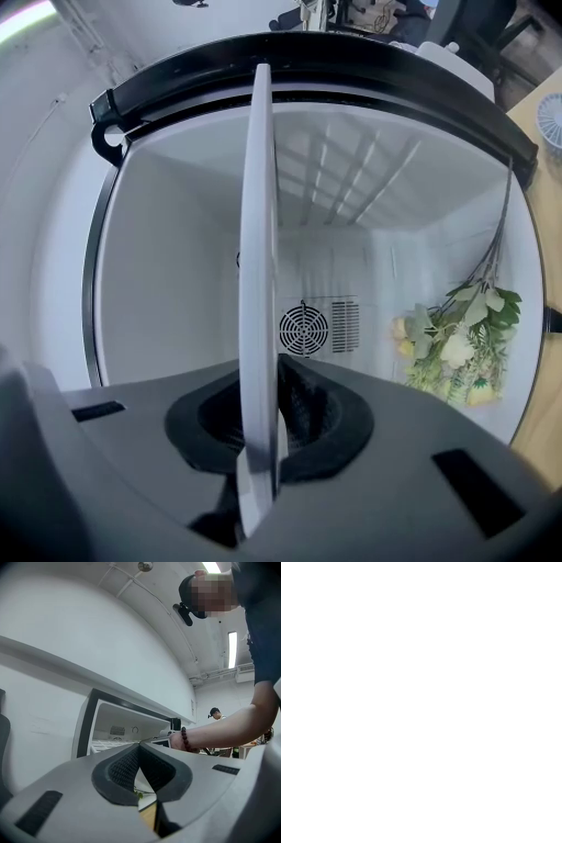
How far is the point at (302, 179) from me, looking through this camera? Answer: 15.0 cm.
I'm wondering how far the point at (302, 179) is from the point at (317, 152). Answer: 3.4 cm.
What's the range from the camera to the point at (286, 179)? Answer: 15.1 cm.
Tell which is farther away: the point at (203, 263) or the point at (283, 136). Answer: The point at (203, 263).
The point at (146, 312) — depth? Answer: 12.2 cm.
